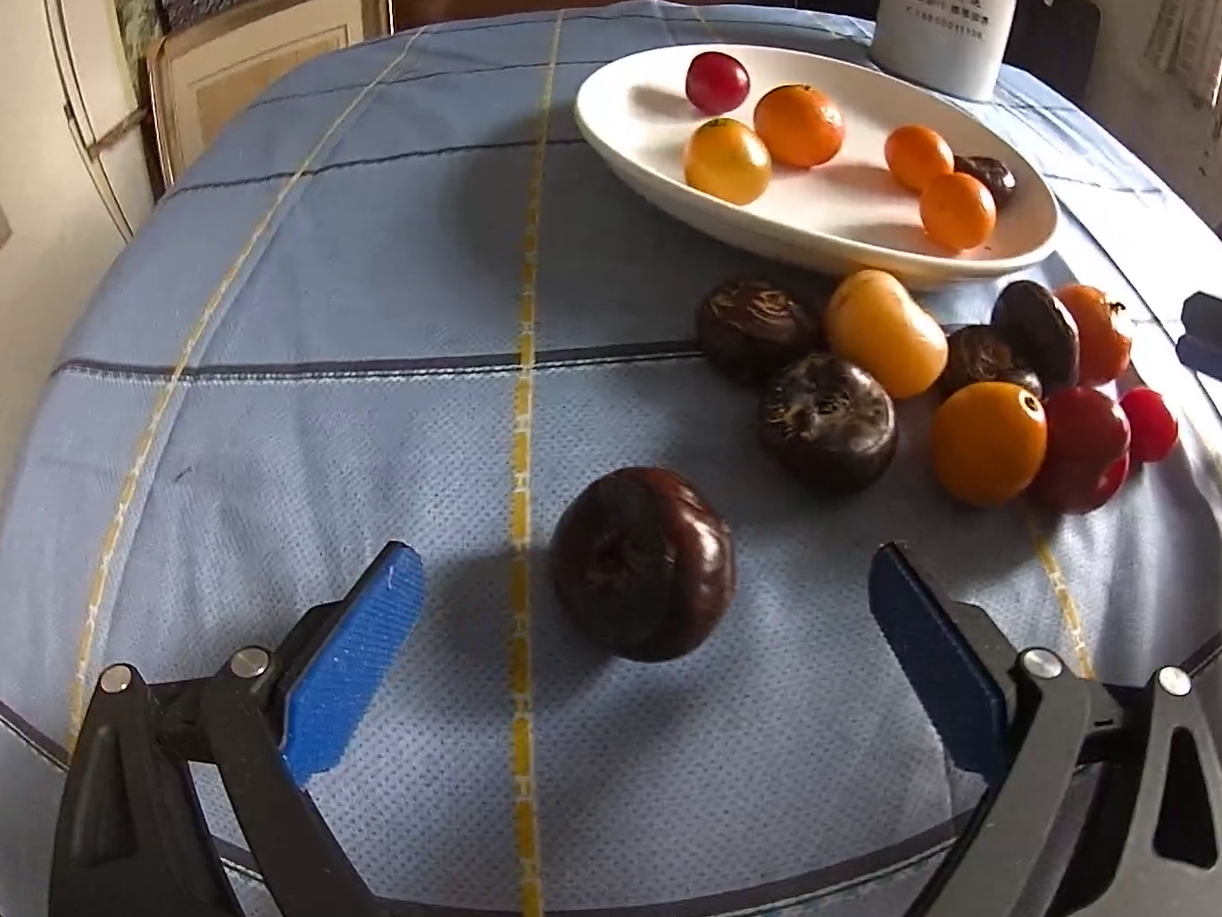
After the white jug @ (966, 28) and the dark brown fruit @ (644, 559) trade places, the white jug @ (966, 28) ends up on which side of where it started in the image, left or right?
Left.

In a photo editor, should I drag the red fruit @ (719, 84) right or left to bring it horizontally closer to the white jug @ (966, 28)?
Right.

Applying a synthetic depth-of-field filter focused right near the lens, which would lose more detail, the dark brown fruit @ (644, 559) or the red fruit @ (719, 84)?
The red fruit.

